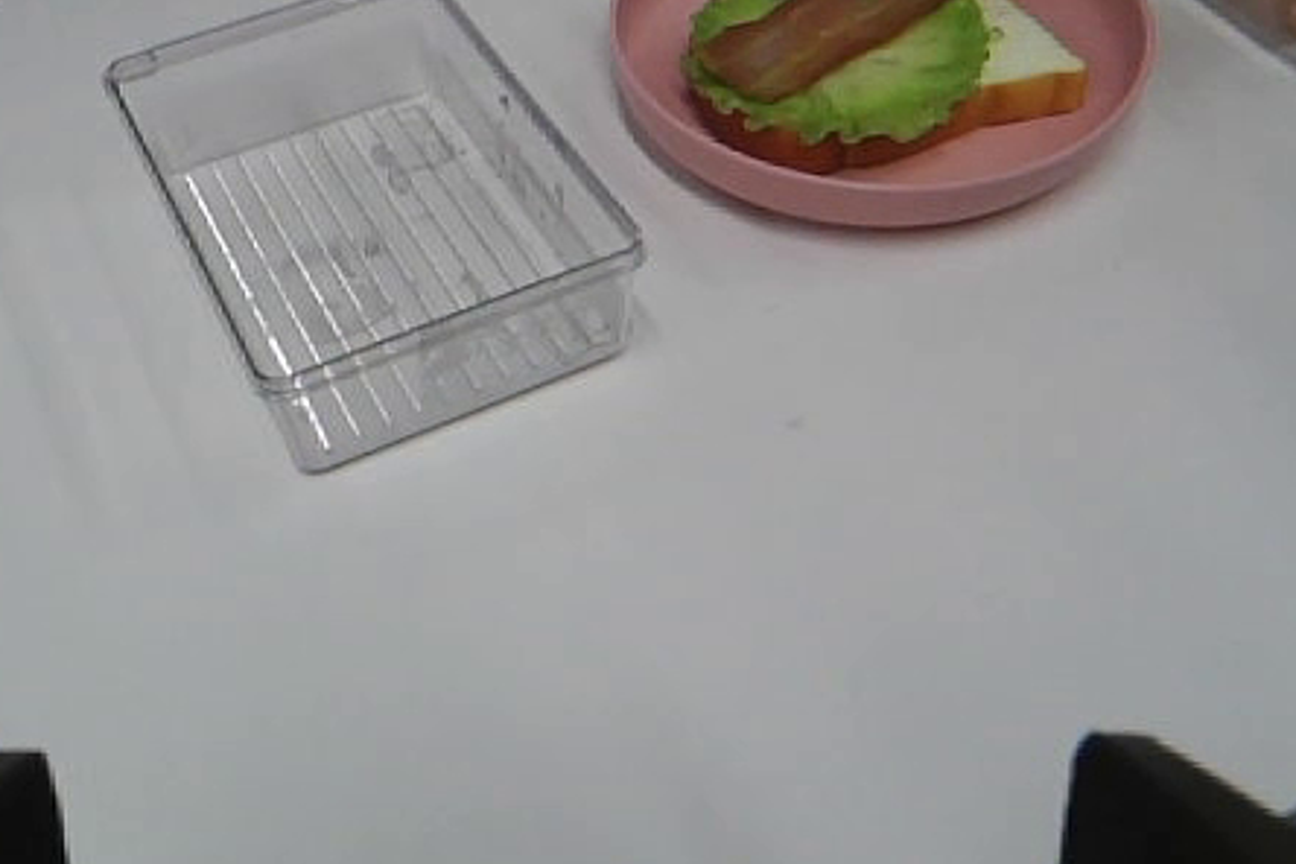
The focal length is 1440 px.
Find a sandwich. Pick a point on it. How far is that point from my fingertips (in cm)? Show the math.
Where the fingertips would meet: pixel (557, 843), depth ≈ 12.1 cm
Sandwich: pixel (859, 59), depth ≈ 54.9 cm
Ahead = object depth - fingertip depth = 54.9 - 12.1 = 42.8 cm
Right of the fingertips ≈ 11.5 cm
Down from the fingertips ≈ -18.6 cm
Distance = √(ahead² + right² + down²) = √(42.8² + 11.5² + (-18.6)²) = 48.1 cm
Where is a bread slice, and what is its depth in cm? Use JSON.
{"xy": [1034, 77], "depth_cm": 54.6}
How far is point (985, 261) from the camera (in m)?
0.518
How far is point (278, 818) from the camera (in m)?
0.390
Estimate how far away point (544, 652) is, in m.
0.421
